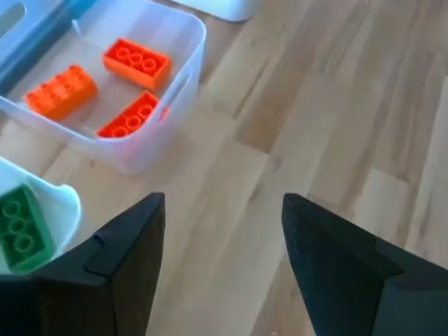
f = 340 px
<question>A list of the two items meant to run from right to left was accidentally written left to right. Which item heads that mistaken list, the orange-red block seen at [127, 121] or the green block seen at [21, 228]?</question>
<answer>the green block</answer>
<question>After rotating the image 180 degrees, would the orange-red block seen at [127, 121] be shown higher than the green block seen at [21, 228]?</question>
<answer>no</answer>
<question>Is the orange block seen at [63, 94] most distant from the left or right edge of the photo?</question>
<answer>right</answer>
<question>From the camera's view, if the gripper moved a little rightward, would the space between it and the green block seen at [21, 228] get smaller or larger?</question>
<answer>larger</answer>
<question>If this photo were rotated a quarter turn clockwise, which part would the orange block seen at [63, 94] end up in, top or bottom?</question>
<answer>top</answer>
